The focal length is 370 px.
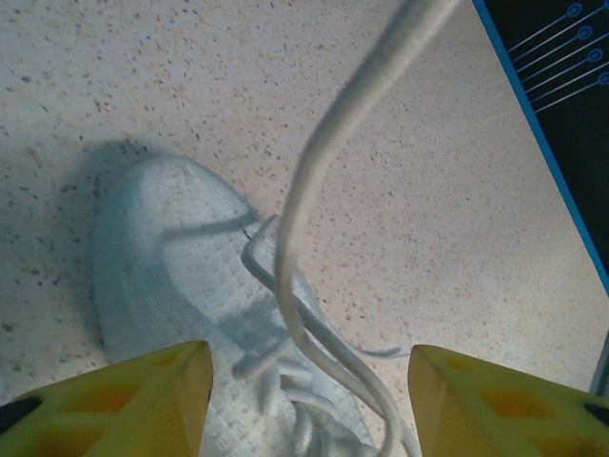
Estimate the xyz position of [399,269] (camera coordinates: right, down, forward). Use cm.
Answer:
(7.0, 3.1, 27.2)

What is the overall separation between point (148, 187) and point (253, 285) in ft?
0.197

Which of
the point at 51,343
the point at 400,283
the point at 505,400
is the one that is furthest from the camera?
the point at 400,283

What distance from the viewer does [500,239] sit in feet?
1.263

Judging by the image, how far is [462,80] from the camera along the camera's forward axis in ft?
1.462

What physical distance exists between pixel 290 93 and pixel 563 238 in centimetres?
45.1

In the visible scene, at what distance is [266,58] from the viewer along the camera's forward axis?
0.825 ft

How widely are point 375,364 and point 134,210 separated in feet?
0.557

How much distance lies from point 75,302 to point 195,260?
0.162 feet

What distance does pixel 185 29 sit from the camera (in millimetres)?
217

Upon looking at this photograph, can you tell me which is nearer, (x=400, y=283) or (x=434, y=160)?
(x=400, y=283)

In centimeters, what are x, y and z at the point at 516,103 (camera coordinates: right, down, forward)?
(31.2, -18.4, 54.1)

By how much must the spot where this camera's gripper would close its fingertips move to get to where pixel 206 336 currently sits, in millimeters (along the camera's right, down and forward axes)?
(-36, 5, 40)

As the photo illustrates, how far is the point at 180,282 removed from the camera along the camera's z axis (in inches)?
5.64

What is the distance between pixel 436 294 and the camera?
0.291 metres

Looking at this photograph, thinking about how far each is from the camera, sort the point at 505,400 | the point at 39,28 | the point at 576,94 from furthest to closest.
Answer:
the point at 576,94
the point at 39,28
the point at 505,400

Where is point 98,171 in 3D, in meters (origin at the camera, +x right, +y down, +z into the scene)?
(-0.093, -0.025, 0.166)

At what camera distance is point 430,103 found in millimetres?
377

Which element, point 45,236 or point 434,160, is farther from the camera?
point 434,160

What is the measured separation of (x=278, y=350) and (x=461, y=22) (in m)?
0.534

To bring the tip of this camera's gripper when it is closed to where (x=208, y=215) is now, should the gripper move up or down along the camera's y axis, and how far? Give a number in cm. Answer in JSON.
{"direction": "up", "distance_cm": 4.0}

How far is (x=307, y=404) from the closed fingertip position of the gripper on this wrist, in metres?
0.057

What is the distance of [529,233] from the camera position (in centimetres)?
43.5

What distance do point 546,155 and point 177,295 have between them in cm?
65.2

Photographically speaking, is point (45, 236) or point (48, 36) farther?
point (48, 36)

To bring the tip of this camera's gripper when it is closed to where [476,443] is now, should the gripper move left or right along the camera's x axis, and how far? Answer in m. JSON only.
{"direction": "right", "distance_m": 0.026}

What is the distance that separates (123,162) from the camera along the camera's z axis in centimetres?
17.4
